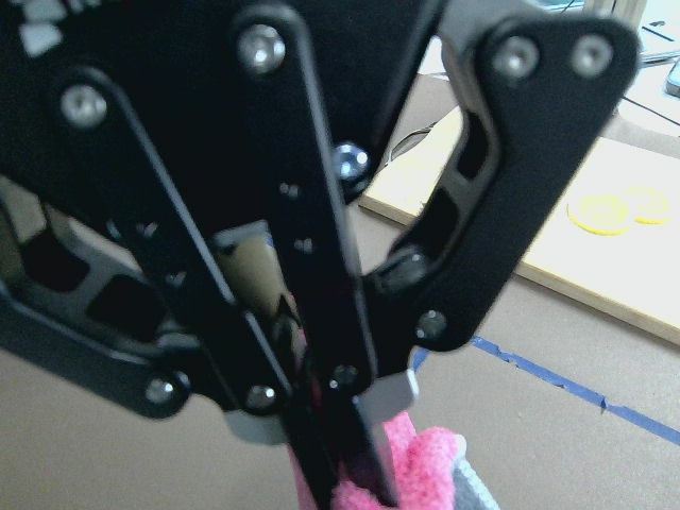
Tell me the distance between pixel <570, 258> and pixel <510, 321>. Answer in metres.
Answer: 0.082 metres
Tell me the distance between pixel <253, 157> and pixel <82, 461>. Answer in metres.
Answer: 0.332 metres
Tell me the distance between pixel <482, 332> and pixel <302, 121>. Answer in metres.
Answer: 0.344 metres
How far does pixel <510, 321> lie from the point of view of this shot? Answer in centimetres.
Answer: 39.3 centimetres
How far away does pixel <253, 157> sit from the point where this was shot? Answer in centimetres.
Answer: 7.7 centimetres
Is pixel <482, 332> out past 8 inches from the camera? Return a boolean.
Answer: true
